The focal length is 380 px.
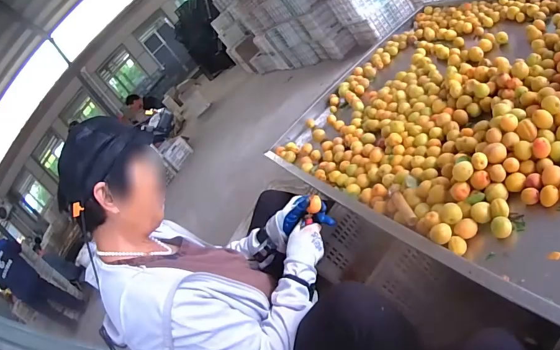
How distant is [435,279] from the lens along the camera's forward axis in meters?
0.948

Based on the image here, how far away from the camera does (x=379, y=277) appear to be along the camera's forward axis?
3.276 feet

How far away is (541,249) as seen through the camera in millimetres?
516

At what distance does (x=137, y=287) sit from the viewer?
61.4 centimetres

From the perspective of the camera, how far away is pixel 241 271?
2.833ft

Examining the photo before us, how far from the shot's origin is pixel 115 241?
698mm

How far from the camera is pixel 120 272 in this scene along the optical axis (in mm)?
624

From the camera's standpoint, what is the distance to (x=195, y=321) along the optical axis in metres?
0.651
